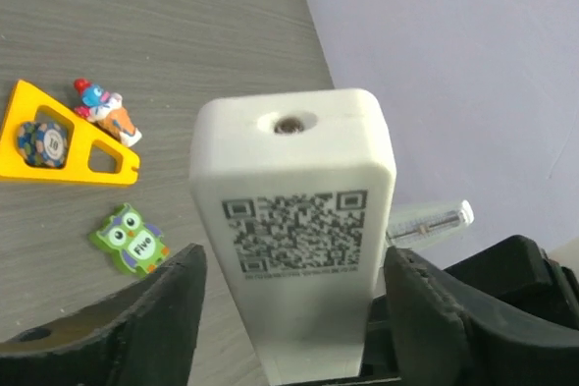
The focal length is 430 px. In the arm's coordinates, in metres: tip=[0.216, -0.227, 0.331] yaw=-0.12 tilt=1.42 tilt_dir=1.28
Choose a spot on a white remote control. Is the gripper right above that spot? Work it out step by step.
White remote control: pixel (293, 168)
Where the gripper would land: (6, 346)
Error right in the image: about -0.055 m (measured in the arm's xy plane; from this camera angle, the point appears right of the landing spot)
Error up in the image: about -0.010 m (measured in the arm's xy plane; from this camera angle, the point appears above the landing spot)
Image right, in the arm's axes = (cos(yaw), sin(yaw)) = (cos(-0.12), sin(-0.12)) = (0.993, -0.120)
Image up, in the arm's axes = (-sin(yaw), cos(yaw)) = (0.120, 0.993)
Move = error right * image right + error up * image up = -0.055 * (0.993, -0.120) + (-0.010) * (0.120, 0.993) = (-0.056, -0.003) m
Target = tip + move = (0.216, -0.227) + (-0.056, -0.003) = (0.160, -0.230) m
Distance to move = sqrt((-0.056)^2 + (-0.003)^2) = 0.056 m
Lined up (within 0.02 m)? 0.056 >= 0.02, so no
